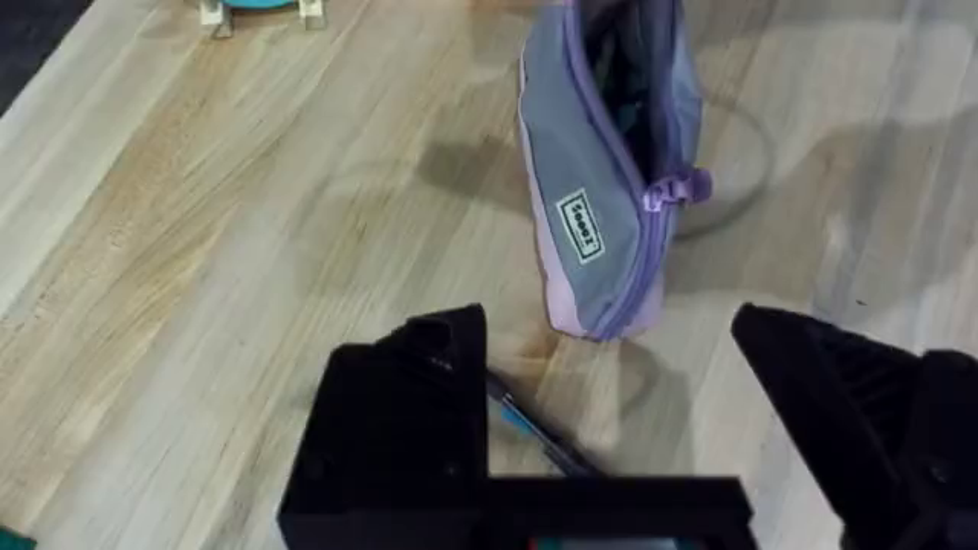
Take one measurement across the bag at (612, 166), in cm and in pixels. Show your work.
Actual span ≈ 9.6 cm
Opposite edges: (530, 177), (695, 156)
Span in the image = √((695 − 530)² + (177 − 156)²) = 166 px
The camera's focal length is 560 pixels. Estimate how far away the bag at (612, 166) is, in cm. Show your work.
Depth = focal length × actual span ÷ span in the image = 560 × 9.6 ÷ 166 = 32.4 cm
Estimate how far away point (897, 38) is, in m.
0.42
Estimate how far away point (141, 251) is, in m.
0.36
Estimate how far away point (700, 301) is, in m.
0.36
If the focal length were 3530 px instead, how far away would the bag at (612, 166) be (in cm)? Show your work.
Depth = focal length × actual span ÷ span in the image = 3530 × 9.6 ÷ 166 = 204.1 cm
